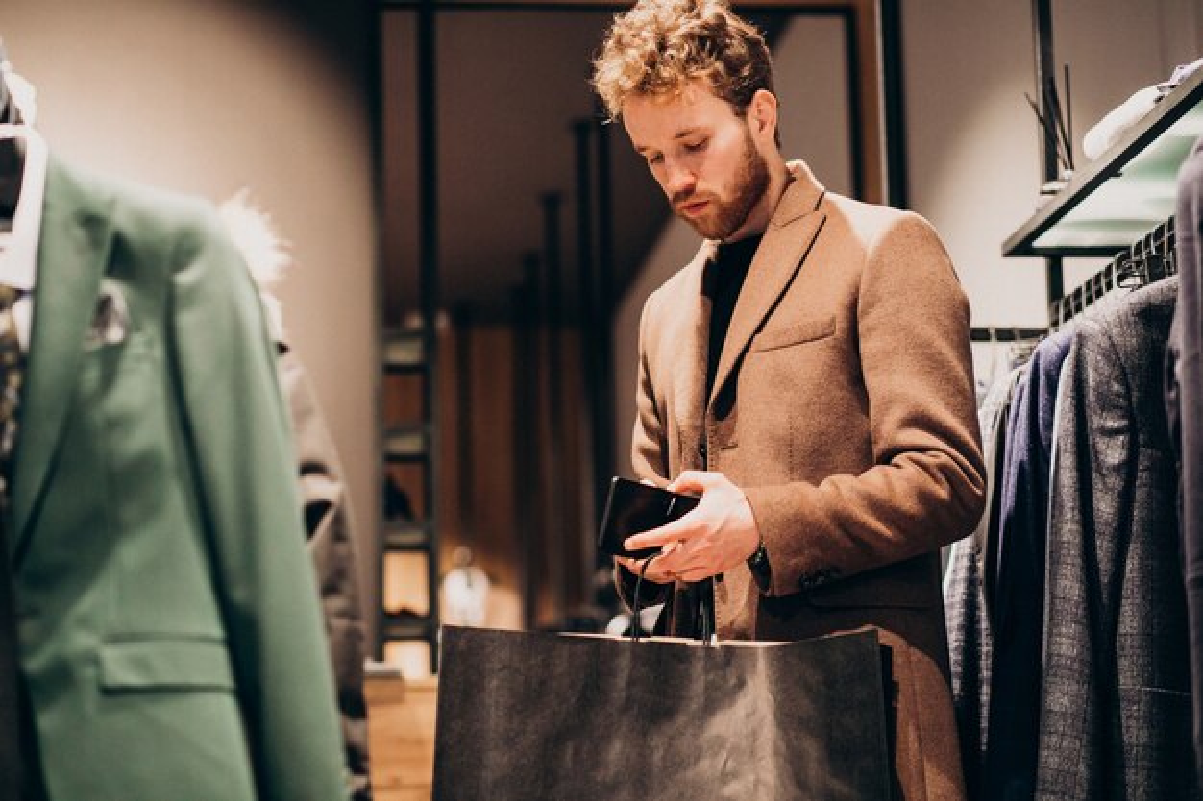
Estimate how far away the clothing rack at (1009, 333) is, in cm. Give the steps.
Edges: (969, 334), (1046, 334)
Real size ≈ 13.6 cm
Size in the image = 1046 - 969 = 77 px
Focal length ≈ 1650 px
Distance = focal length × real size / size in the image = 1650 × 13.6 / 77 = 291.4 cm
